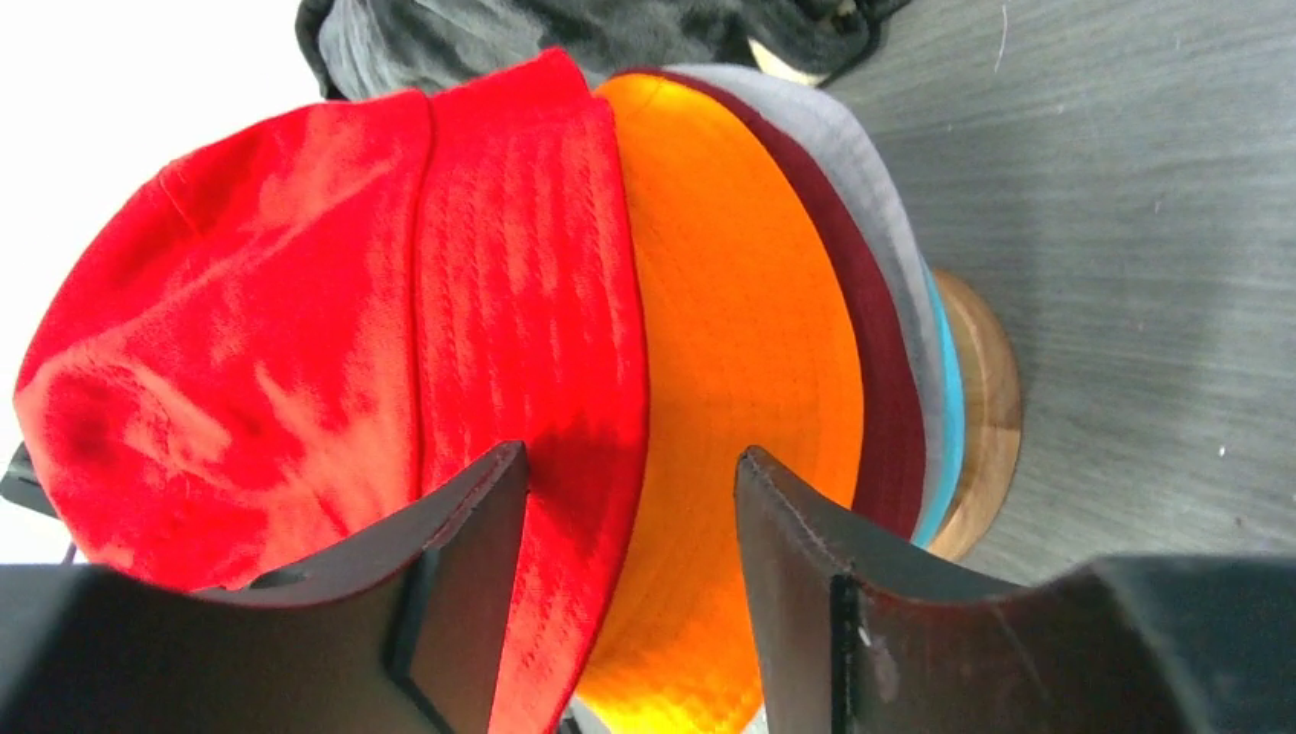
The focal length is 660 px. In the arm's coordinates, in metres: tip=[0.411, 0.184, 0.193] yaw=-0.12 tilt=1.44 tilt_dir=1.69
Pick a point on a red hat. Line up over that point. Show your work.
Red hat: at (344, 309)
Going straight down, the gripper lands at: (626, 455)
Error right in the picture ≈ -0.026 m
Error up in the picture ≈ 0.033 m
Picture right, in the arm's axes = (cos(yaw), sin(yaw)) = (cos(-0.12), sin(-0.12)) = (0.993, -0.120)
Picture up, in the arm's axes = (-sin(yaw), cos(yaw)) = (0.120, 0.993)
Move = error right × picture right + error up × picture up = -0.026 × (0.993, -0.120) + 0.033 × (0.120, 0.993) = (-0.022, 0.036) m
New position = tip + move = (0.411, 0.184) + (-0.022, 0.036) = (0.389, 0.220) m
Length of the move = √((-0.022)² + 0.036²) = 0.042 m
Already lined up (within 0.02 m)? 0.042 ≥ 0.02, so no
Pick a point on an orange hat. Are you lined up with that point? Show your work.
Orange hat: at (754, 355)
Going straight down, the gripper lands at: (626, 455)
Error right in the picture ≈ 0.010 m
Error up in the picture ≈ 0.027 m
Picture right, in the arm's axes = (cos(yaw), sin(yaw)) = (cos(-0.12), sin(-0.12)) = (0.993, -0.120)
Picture up, in the arm's axes = (-sin(yaw), cos(yaw)) = (0.120, 0.993)
Move = error right × picture right + error up × picture up = 0.010 × (0.993, -0.120) + 0.027 × (0.120, 0.993) = (0.013, 0.026) m
New position = tip + move = (0.411, 0.184) + (0.013, 0.026) = (0.424, 0.210) m
Length of the move = √(0.013² + 0.026²) = 0.029 m
Lined up (within 0.02 m)? 0.029 ≥ 0.02, so no
